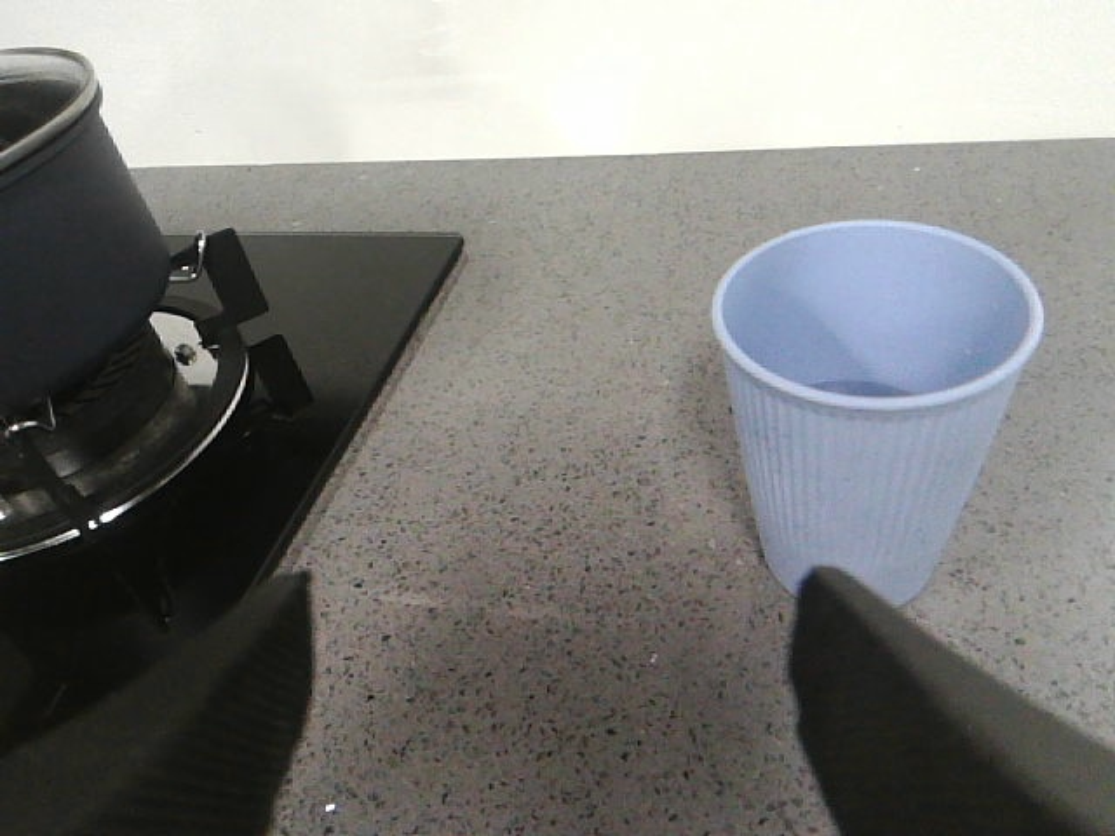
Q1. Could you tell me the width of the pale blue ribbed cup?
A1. Roughly 7.6 centimeters

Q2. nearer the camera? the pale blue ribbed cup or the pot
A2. The pale blue ribbed cup

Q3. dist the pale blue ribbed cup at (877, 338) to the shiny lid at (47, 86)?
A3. Roughly 32.4 centimeters

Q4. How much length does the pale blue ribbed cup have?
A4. Roughly 11.6 centimeters

